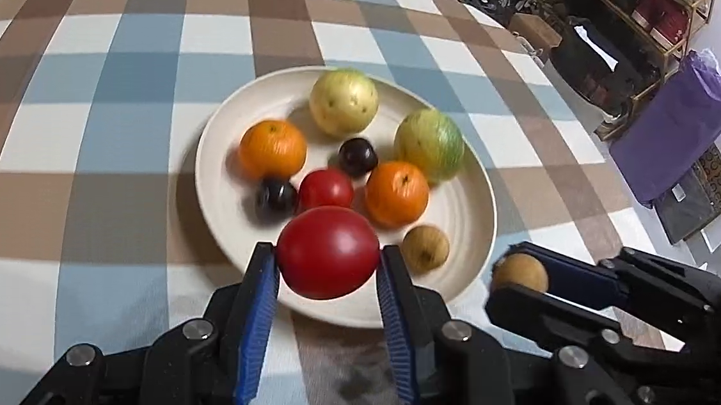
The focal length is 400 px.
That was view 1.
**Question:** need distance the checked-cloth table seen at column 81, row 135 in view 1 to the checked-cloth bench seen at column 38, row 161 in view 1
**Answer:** ~3.8 centimetres

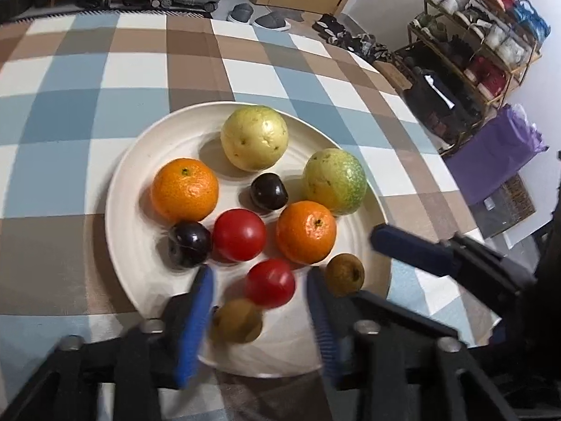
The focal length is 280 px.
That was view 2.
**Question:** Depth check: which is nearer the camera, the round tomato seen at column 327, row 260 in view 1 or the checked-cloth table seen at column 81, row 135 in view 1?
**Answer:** The round tomato

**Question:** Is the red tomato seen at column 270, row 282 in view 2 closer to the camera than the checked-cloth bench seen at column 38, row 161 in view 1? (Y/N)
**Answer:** Y

